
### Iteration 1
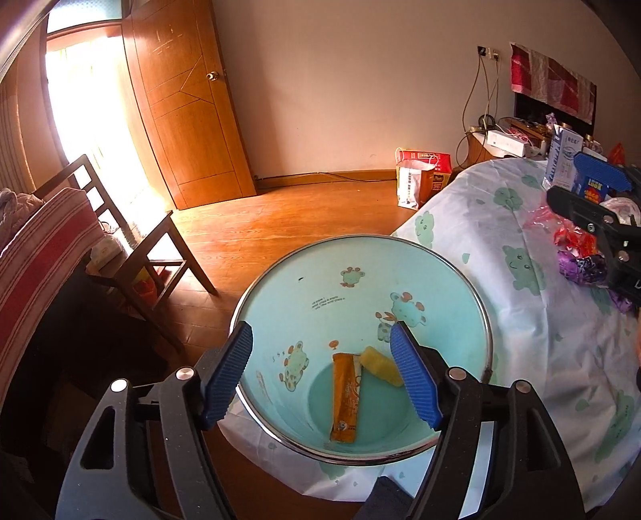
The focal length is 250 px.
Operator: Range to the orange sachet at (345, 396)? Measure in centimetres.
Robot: 33.8 centimetres

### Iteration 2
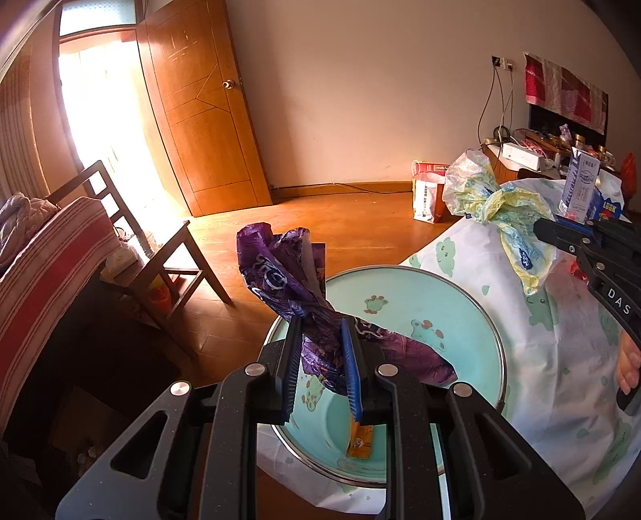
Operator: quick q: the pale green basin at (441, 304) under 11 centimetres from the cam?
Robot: no
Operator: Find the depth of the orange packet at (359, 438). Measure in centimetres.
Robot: 30.3 centimetres
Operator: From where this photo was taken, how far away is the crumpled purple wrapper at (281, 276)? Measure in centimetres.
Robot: 13.6 centimetres
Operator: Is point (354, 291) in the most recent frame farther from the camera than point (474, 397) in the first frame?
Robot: yes
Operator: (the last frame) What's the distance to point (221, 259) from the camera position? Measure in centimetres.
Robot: 141.7 centimetres
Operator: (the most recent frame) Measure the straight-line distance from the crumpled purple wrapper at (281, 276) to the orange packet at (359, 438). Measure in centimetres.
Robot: 31.8 centimetres
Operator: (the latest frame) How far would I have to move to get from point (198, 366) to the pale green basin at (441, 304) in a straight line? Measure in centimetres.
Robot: 99.0 centimetres
